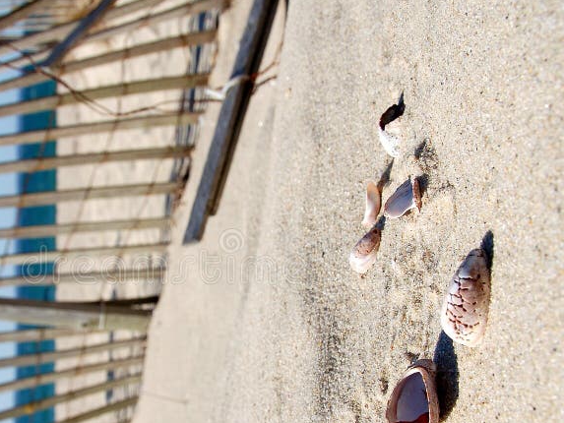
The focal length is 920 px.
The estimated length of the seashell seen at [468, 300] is 3.5 centimeters.
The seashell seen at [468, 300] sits 33.4 centimeters from the camera.
